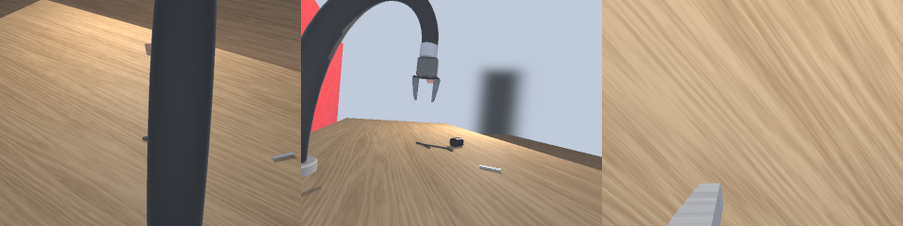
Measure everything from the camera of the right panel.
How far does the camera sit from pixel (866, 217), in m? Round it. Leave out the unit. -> 0.32
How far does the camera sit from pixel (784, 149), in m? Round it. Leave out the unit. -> 0.30
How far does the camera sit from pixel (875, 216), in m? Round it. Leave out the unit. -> 0.32
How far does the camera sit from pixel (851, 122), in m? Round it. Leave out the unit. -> 0.28
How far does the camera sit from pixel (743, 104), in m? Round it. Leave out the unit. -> 0.28
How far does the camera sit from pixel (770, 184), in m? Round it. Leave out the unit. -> 0.31
